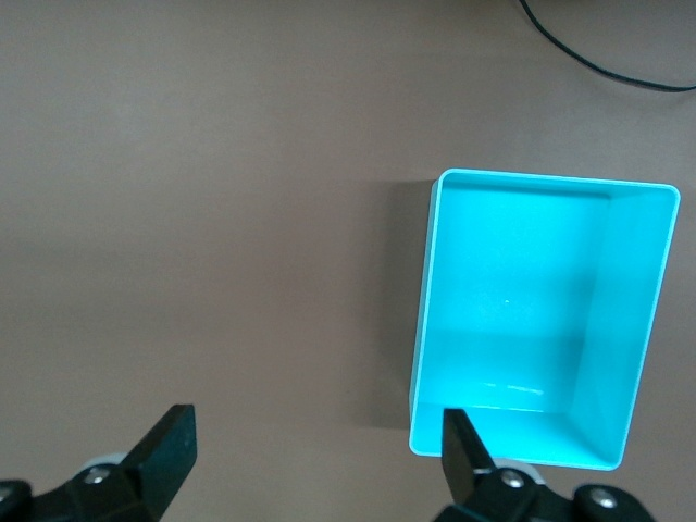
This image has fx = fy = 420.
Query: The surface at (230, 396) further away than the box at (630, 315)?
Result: yes
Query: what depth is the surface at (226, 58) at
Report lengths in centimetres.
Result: around 50.1 cm
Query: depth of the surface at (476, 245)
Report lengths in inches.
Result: around 20.9 in
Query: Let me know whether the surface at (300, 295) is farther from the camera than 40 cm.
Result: yes
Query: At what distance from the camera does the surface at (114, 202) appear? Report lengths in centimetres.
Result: around 53.7 cm
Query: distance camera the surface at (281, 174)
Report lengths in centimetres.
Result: around 52.4 cm
